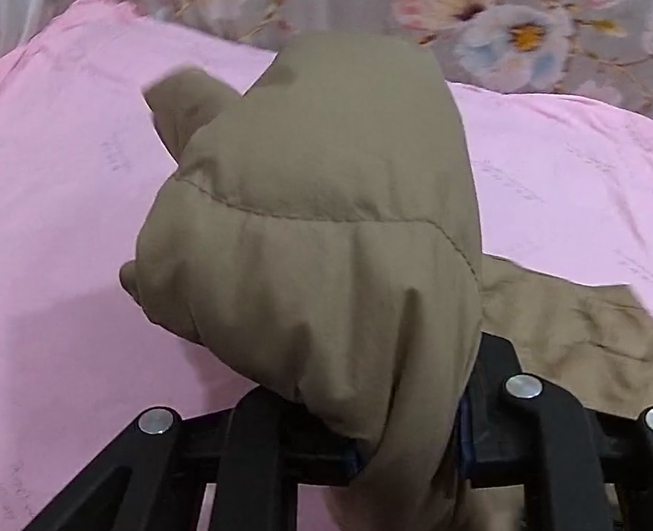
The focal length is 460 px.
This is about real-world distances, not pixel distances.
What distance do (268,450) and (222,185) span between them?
4.7cm

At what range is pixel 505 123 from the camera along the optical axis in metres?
0.706

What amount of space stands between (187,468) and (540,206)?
587 mm

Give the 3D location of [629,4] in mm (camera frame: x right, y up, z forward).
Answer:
(527, 447, 575)

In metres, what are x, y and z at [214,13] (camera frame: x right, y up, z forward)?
(-0.227, 0.452, 0.743)

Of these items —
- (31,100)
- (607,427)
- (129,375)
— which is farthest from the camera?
(31,100)

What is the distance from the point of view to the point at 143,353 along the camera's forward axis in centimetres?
34.4

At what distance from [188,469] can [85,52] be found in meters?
0.737

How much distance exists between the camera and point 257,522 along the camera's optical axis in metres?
0.056

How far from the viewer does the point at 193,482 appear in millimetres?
76

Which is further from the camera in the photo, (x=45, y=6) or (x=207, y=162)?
(x=45, y=6)

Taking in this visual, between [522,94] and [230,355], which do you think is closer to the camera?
[230,355]

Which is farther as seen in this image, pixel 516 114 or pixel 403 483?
pixel 516 114

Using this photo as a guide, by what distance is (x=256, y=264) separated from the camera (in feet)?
0.246

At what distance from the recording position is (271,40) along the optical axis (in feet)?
2.535

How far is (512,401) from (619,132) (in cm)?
87.6

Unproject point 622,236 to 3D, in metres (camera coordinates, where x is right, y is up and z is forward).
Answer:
(0.396, 0.026, 0.526)

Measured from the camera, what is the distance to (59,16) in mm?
661

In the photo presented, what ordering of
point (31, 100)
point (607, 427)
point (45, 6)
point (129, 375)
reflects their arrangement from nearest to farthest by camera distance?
point (607, 427) → point (129, 375) → point (31, 100) → point (45, 6)

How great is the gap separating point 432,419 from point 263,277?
1.48 inches

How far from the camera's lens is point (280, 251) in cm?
7.5

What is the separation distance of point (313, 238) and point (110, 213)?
445mm

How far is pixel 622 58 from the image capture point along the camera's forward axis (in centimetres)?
66.1
